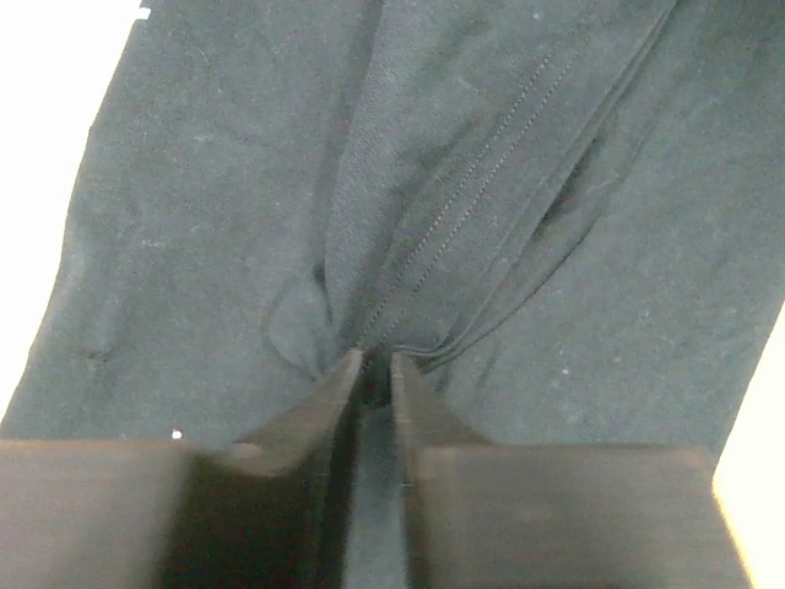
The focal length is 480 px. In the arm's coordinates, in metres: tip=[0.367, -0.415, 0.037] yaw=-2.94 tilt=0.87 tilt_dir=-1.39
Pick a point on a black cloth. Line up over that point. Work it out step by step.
Black cloth: pixel (524, 195)
Spot straight below the gripper: (377, 352)
Offset right in the image ≈ 0.047 m
Offset up in the image ≈ 0.050 m
Image right, in the arm's axes = (cos(yaw), sin(yaw)) = (cos(-2.94), sin(-2.94)) = (-0.980, -0.200)
Image up, in the arm's axes = (-sin(yaw), cos(yaw)) = (0.200, -0.980)
Move = offset right * image right + offset up * image up = 0.047 * (-0.980, -0.200) + 0.050 * (0.200, -0.980) = (-0.036, -0.058) m
Target = tip + move = (0.367, -0.415) + (-0.036, -0.058) = (0.331, -0.473) m
Distance to move = sqrt((-0.036)^2 + (-0.058)^2) = 0.068 m
Lined up already (within 0.02 m)? 0.068 >= 0.02, so no
